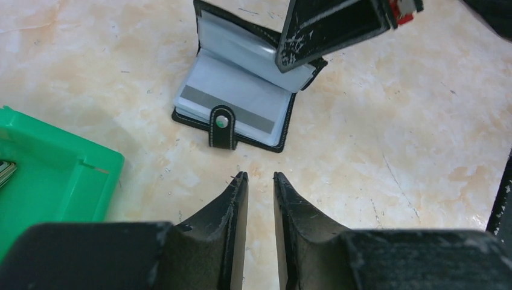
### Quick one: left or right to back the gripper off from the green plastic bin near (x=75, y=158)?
right

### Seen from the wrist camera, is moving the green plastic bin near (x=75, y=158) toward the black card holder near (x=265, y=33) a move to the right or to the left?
right

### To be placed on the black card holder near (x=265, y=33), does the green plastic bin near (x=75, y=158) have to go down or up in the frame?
up

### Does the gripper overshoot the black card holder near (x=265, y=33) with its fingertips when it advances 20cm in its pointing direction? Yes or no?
yes

